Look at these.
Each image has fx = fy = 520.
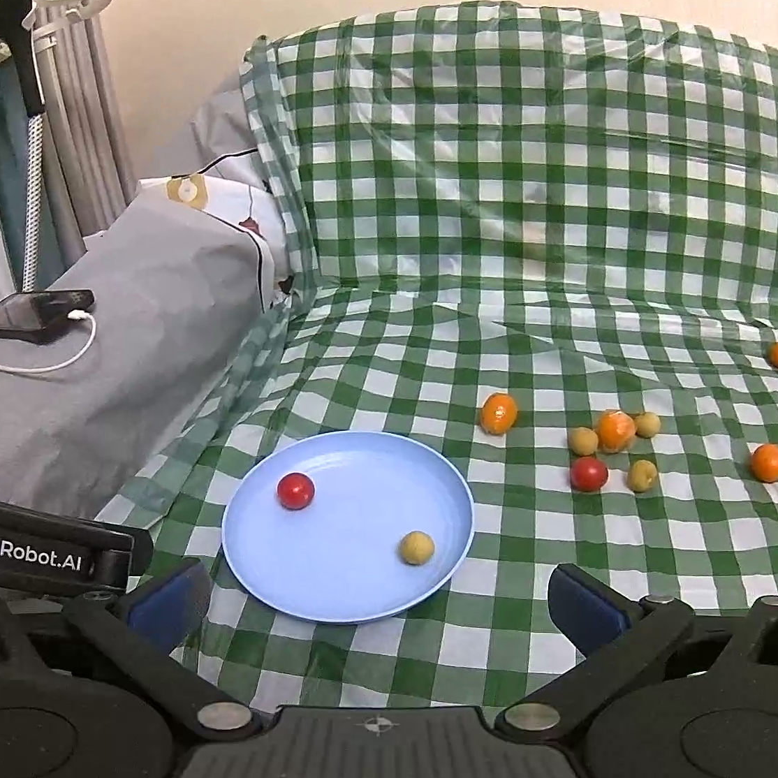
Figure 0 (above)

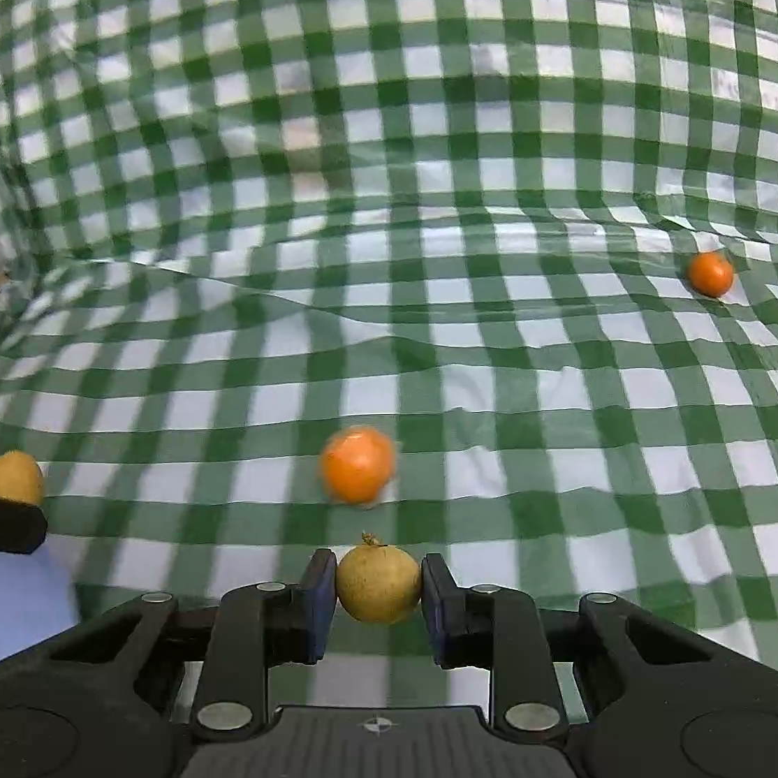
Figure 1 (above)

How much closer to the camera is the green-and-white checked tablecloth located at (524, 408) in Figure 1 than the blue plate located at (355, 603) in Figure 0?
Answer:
2.5 inches
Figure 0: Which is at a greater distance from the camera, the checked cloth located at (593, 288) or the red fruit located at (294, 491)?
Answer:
the checked cloth
